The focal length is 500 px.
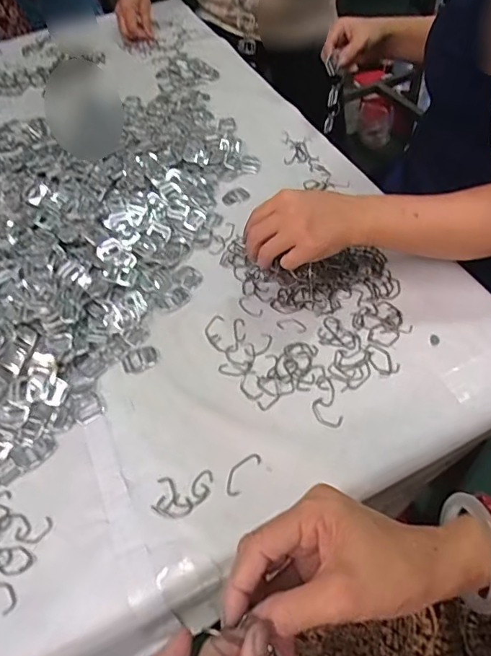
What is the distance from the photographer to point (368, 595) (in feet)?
0.839

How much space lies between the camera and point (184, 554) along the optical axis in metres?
0.441

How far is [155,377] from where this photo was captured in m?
0.550

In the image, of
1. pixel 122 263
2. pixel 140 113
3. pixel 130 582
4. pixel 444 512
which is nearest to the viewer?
pixel 444 512

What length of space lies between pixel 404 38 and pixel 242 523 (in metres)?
0.707

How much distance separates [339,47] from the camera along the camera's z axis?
0.714 m

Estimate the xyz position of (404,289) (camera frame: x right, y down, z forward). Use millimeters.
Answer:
(187, -46, 580)

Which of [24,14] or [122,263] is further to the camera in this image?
[24,14]

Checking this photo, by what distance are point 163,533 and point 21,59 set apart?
0.974 m

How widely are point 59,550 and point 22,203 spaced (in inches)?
15.89

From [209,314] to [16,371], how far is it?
21.2cm

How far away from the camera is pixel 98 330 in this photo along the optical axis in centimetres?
57.6

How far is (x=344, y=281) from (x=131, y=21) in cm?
74.9

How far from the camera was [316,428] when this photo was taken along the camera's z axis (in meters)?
0.496

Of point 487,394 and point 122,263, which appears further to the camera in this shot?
point 122,263

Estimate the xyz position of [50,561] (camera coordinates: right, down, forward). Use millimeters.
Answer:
(-166, 198, 450)

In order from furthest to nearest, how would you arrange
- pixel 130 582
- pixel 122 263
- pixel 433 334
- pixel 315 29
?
pixel 315 29
pixel 122 263
pixel 433 334
pixel 130 582

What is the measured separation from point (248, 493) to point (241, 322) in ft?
0.638

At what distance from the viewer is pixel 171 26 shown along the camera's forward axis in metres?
1.016

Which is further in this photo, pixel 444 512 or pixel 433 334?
pixel 433 334

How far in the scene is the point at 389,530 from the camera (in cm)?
27.5

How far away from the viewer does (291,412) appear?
510 mm

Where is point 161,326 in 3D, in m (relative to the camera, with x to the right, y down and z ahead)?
(-0.096, -0.002, 0.588)
